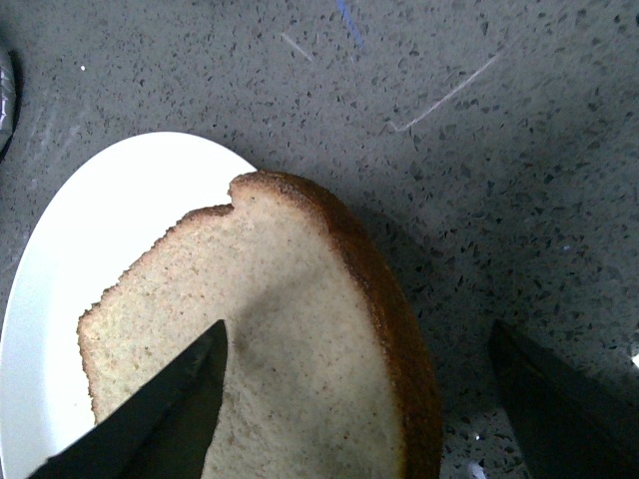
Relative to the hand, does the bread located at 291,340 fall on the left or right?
Left.
